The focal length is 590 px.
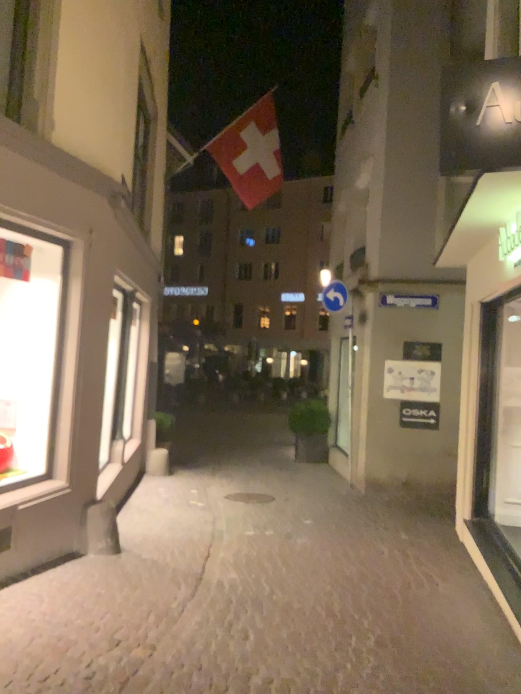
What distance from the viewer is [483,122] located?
75.3 inches

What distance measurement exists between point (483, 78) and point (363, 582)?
3.98m

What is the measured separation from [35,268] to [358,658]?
3.58 m

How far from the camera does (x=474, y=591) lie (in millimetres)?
4613

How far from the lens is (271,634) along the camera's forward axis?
12.3 ft

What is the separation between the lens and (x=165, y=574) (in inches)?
188

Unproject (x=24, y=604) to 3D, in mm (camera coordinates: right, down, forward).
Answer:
(-1572, 1775, 3920)

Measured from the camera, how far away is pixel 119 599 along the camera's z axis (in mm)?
4203

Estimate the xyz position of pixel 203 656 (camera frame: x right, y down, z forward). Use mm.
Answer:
(-329, 1865, 3449)

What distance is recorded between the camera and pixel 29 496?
4488mm

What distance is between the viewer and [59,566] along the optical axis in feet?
15.4

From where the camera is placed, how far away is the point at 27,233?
4.38m

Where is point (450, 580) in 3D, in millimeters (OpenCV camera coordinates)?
(1573, 1985, 4828)

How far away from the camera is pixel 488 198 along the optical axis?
12.4 feet
